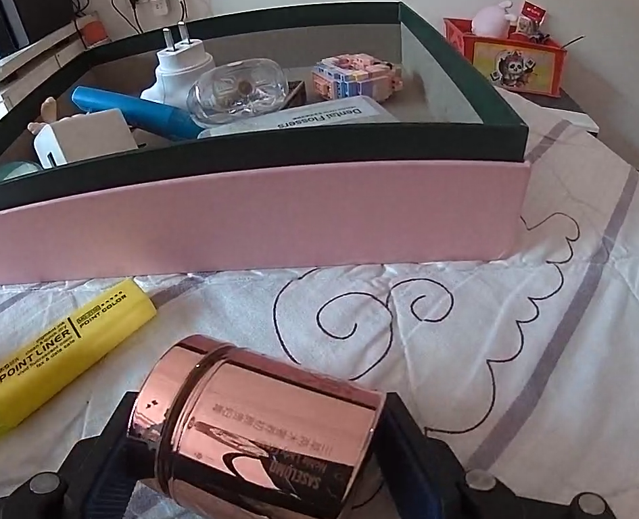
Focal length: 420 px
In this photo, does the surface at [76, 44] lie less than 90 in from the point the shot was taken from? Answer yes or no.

Yes.

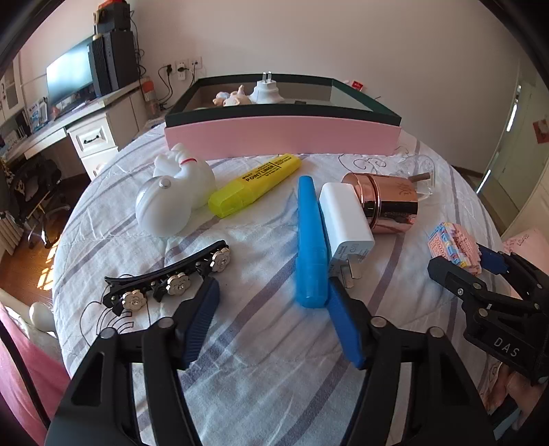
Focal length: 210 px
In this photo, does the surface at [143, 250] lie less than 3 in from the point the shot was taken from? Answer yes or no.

No.

